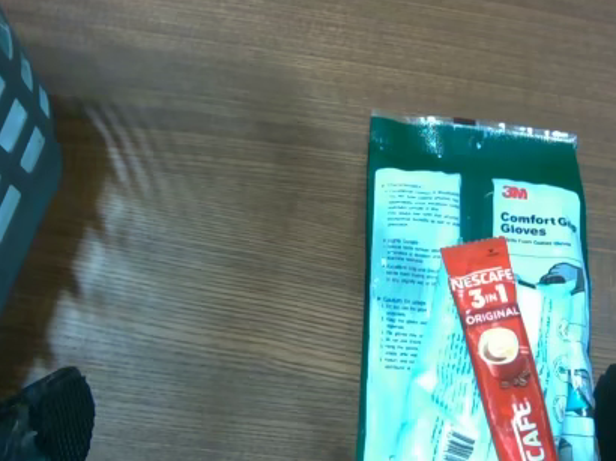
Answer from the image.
the package at column 474, row 182 distance along gripper axis (cm): 20.2
axial distance tip to the barcode (cm): 8.3
the barcode up/down offset (gripper frame) (cm): 11.7 down
the barcode side-to-side offset (cm): 5.2 to the right
the package at column 474, row 182 offset left or right (cm): 7.6 to the right
